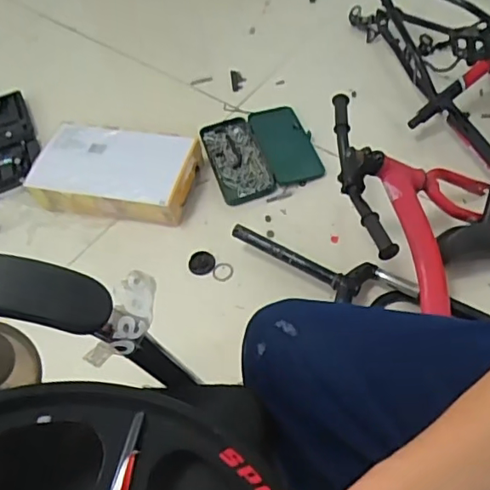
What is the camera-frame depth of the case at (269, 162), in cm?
133.0
